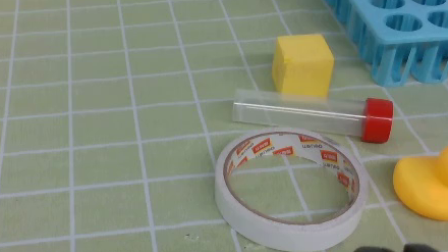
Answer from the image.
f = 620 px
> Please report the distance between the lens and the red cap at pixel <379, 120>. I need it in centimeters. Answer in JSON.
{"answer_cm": 42.2}
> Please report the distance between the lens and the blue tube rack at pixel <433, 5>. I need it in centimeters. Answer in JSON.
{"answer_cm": 49.7}
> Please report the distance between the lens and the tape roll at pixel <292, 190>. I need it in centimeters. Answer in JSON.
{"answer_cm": 40.0}
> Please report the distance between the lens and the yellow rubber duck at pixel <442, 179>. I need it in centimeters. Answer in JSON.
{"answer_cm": 37.0}
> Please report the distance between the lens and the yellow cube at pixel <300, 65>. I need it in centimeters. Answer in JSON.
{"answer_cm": 45.4}
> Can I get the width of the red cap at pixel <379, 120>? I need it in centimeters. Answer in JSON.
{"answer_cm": 1.7}
